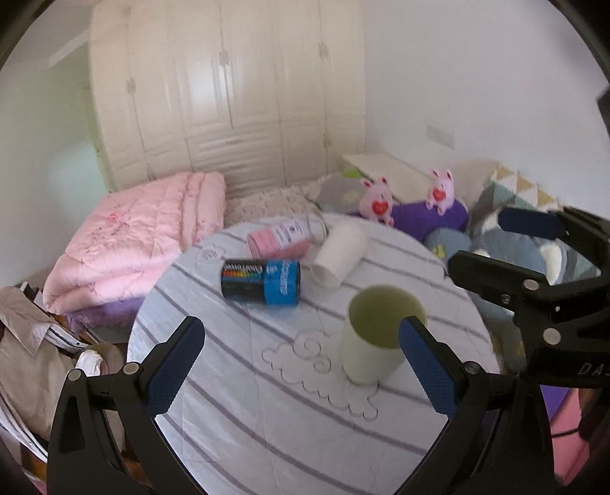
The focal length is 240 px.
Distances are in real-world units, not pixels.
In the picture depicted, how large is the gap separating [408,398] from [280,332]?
7.30 inches

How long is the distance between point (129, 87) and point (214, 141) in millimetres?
950

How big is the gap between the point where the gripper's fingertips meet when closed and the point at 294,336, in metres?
0.180

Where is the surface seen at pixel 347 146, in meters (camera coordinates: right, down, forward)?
(0.431, -0.950, 1.960)

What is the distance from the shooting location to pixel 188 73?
1.269 meters

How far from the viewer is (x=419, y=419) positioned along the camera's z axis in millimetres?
184

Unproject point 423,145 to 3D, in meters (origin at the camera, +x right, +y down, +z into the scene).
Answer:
(0.801, -0.682, 1.254)

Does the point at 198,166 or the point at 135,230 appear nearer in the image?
the point at 135,230

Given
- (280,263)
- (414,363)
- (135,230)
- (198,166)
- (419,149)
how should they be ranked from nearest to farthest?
(414,363), (280,263), (135,230), (419,149), (198,166)

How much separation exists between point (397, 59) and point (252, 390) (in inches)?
75.08

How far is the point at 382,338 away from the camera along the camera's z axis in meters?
0.251

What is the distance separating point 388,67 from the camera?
1258 mm

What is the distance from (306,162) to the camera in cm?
198.3

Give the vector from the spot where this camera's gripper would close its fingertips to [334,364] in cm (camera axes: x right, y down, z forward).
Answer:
(4.2, 10.2, 12.6)

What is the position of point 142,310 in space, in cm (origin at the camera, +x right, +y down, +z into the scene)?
(-26.9, 10.2, 32.9)

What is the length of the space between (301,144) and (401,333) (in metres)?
2.007

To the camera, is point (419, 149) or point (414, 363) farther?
point (419, 149)

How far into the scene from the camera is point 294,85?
5.055 feet

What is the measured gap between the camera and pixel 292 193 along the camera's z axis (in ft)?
5.142

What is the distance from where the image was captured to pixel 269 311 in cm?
32.8

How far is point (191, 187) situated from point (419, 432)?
4.700 feet

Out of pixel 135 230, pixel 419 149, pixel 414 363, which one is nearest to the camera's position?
pixel 414 363

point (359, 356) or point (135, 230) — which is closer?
point (359, 356)

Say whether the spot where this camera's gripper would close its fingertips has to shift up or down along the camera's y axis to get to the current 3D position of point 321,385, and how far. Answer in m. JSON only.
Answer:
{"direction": "down", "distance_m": 0.119}

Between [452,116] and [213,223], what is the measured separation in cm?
138.9

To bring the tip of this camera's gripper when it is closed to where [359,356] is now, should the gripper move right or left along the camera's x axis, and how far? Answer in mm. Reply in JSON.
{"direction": "right", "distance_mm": 54}

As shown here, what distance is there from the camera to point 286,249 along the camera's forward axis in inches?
14.64
